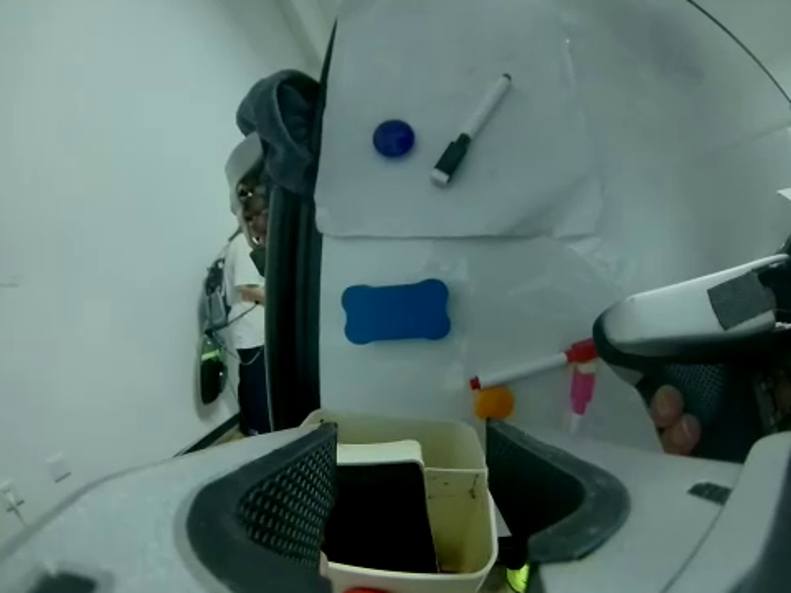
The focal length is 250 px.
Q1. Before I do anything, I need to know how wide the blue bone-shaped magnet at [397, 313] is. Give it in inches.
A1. About 1.4 inches.

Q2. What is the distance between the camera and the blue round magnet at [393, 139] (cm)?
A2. It's about 15.7 centimetres away.

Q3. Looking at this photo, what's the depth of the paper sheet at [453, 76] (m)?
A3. 0.156 metres or so.

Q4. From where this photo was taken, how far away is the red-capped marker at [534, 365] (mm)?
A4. 165 millimetres or so.

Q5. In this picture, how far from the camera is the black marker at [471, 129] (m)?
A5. About 0.154 metres.

